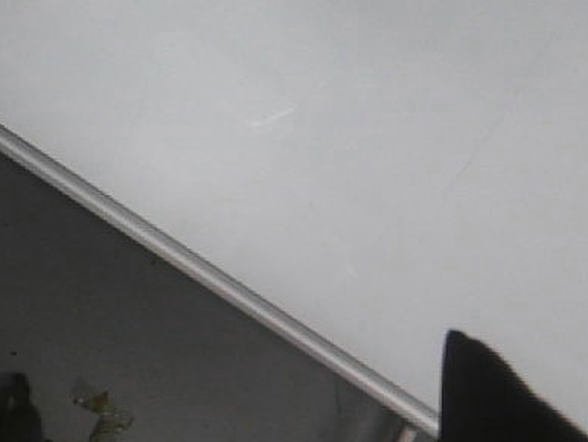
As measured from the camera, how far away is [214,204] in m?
0.427

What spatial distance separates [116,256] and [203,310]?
0.160 meters

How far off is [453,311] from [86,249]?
840mm

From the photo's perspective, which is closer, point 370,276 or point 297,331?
point 370,276

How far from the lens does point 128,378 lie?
3.661ft

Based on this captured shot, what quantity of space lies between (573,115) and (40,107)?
28.5cm

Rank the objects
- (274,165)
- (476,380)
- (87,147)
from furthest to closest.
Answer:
(87,147) > (274,165) > (476,380)

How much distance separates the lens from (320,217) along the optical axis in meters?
0.408

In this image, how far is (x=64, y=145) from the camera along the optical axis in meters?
0.439

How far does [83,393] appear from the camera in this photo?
3.577 feet

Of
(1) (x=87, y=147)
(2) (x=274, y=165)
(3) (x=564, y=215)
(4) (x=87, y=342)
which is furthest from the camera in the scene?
(4) (x=87, y=342)

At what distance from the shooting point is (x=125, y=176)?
0.437 m

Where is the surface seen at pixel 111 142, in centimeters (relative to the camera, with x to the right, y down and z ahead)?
(-10.5, -4.5, 42.7)

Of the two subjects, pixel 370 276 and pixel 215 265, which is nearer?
pixel 370 276

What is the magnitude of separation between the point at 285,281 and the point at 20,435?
1.116 feet

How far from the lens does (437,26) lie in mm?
335

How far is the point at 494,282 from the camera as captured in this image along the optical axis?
15.56 inches

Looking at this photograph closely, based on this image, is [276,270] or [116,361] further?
[116,361]

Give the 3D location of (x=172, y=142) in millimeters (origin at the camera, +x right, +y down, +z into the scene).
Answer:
(-67, -44, 414)

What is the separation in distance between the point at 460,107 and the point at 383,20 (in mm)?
53

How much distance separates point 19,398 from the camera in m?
0.099

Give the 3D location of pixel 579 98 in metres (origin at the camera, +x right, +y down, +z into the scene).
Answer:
(0.121, -0.052, 0.333)

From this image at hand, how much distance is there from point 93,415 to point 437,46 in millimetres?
905
